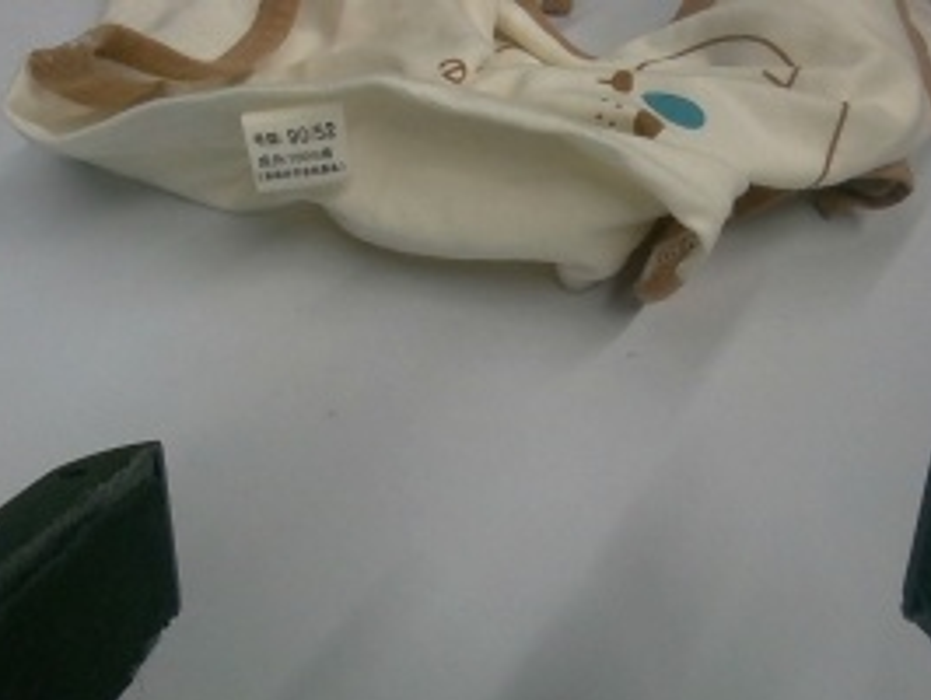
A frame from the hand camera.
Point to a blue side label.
There isn't a blue side label in this view.
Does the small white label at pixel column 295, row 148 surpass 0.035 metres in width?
No
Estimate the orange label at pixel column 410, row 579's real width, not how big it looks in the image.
I can't find the orange label in this picture.
